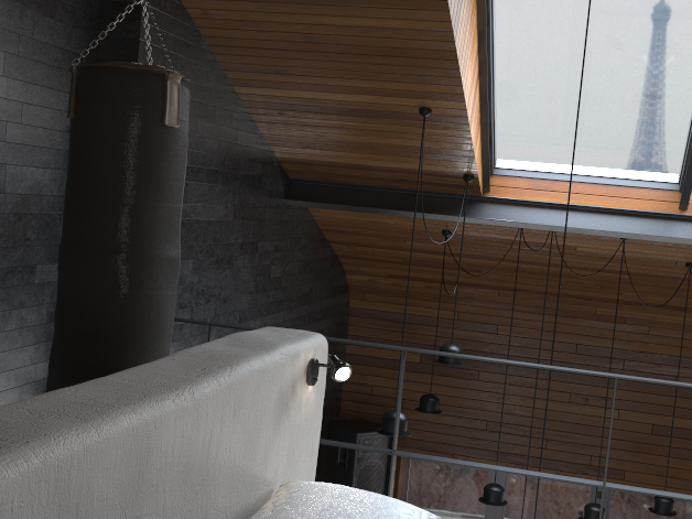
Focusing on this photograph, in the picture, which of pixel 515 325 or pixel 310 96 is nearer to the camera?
pixel 310 96

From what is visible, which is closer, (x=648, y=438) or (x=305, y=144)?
(x=305, y=144)

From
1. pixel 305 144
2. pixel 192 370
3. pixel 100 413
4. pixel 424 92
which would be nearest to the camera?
pixel 100 413

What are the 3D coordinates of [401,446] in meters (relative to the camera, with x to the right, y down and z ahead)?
(0.52, 1.75, 9.10)

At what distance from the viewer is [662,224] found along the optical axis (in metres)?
6.37

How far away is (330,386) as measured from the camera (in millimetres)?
8746

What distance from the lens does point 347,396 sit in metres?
9.21

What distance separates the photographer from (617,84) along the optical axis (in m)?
5.94

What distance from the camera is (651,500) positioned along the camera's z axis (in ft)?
29.5

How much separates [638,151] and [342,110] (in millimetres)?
2010

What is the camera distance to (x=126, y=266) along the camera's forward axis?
346cm

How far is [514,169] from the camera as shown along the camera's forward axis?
667cm

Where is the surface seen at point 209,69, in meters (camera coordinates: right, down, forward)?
(-0.75, -1.04, 5.40)

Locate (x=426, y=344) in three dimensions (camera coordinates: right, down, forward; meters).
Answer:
(0.75, 0.78, 9.00)

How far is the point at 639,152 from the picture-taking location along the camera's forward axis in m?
6.34

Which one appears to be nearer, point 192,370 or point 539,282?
point 192,370

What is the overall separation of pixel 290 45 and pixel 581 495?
578 centimetres

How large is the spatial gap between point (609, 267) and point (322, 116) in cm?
286

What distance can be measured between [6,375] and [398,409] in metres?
1.70

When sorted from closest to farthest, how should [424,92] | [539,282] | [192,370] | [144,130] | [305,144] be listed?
[192,370]
[144,130]
[424,92]
[305,144]
[539,282]

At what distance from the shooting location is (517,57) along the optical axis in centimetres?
596

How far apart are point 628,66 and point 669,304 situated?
2.92 m

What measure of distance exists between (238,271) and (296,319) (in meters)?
1.44
